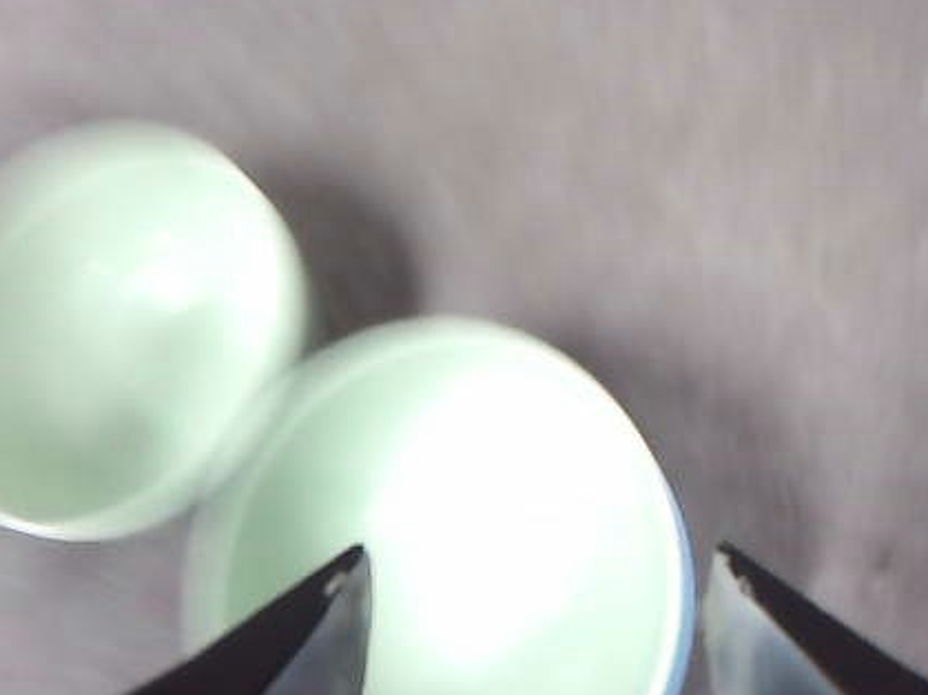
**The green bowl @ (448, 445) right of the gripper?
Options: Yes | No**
No

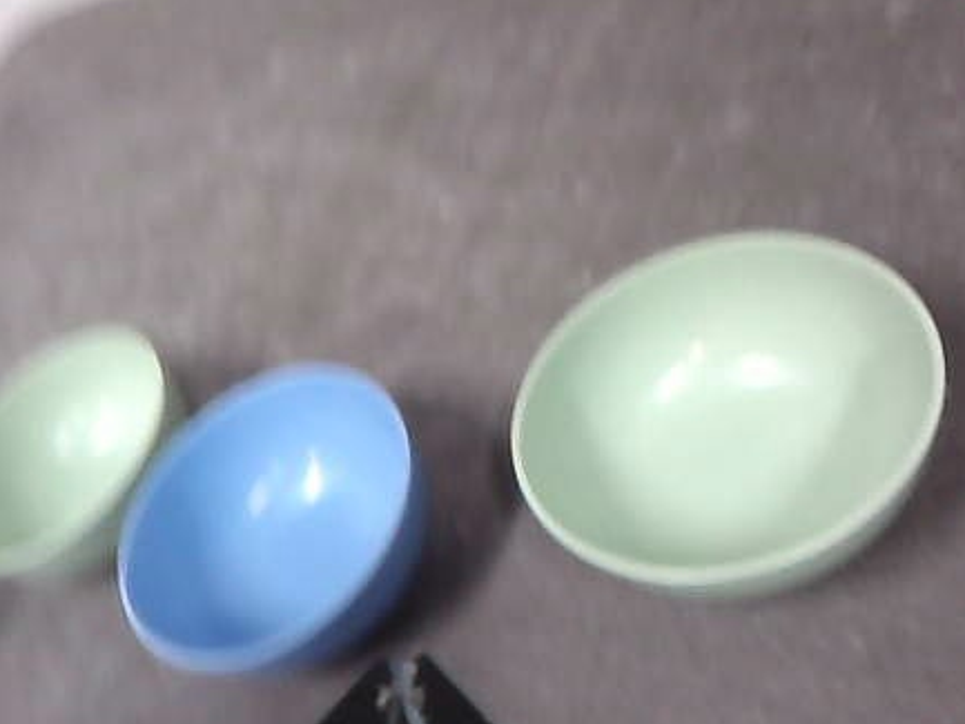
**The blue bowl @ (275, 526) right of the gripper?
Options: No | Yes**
No

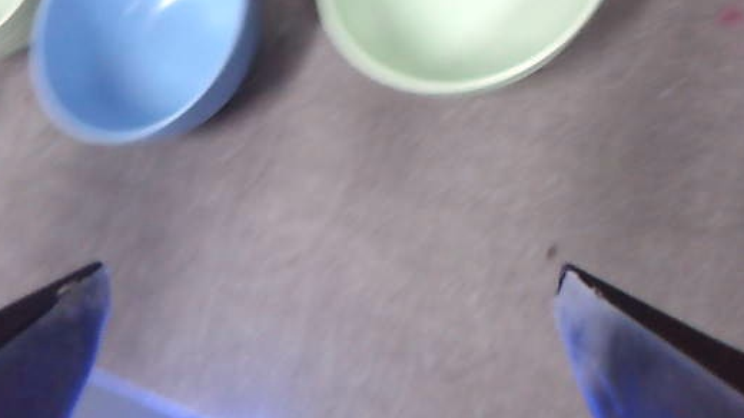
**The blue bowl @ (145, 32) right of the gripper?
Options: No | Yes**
No

